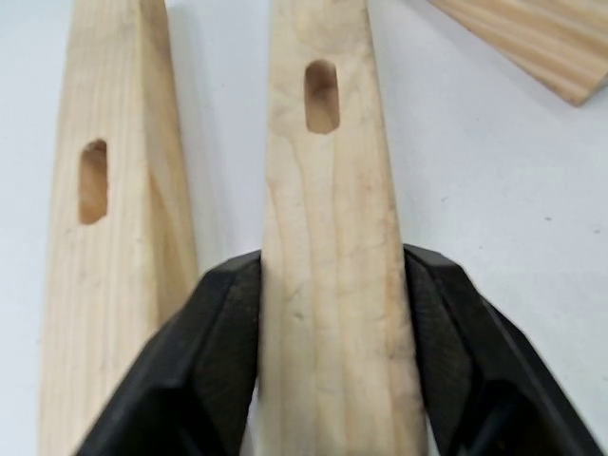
The picture puts the surface at column 265, row 260 at a depth of 0.08 m.
From the look of it, the surface at column 383, row 297 is 0.08 m from the camera.
The segment joining the surface at column 124, row 276 and the surface at column 275, row 389 has a length of 0.06 m.
Along the camera's viewing axis, the surface at column 341, row 122 is 0.09 m out.
